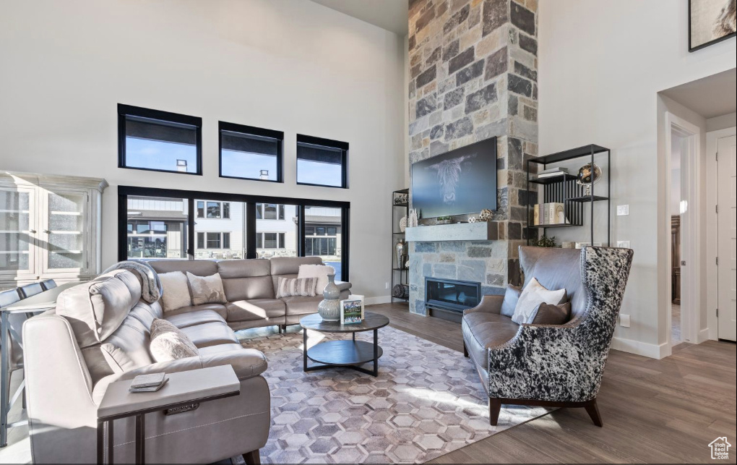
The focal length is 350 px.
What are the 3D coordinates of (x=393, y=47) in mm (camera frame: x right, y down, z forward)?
(468, -3475, 6527)

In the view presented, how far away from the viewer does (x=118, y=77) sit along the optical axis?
4.28 metres

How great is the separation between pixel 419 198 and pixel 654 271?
120 inches

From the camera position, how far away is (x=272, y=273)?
4754mm

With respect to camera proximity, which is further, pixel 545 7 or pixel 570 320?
pixel 545 7

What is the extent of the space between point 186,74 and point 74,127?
4.86ft

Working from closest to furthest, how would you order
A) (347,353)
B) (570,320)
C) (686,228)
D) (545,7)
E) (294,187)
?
(570,320) < (347,353) < (686,228) < (545,7) < (294,187)

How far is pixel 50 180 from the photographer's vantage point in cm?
353

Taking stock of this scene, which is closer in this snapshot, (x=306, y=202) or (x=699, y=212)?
(x=699, y=212)

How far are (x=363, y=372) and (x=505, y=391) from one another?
4.04 ft

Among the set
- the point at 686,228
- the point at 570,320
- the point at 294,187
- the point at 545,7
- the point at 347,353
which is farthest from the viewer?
the point at 294,187

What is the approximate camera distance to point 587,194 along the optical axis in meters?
3.76

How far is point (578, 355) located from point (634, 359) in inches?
71.1

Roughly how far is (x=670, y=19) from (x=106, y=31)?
6.08m

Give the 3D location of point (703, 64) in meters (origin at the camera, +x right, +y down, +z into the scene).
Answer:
(2.88, -1.45, 2.99)

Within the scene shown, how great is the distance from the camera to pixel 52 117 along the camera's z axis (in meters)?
3.93

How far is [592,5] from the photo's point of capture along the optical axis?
387 cm

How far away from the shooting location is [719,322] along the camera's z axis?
9.95 feet

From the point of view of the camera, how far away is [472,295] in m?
4.55

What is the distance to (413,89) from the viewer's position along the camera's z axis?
570 centimetres

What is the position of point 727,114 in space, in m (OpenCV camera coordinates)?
(1.19, -0.39, 1.15)

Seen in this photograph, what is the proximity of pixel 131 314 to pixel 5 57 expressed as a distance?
3.82 m
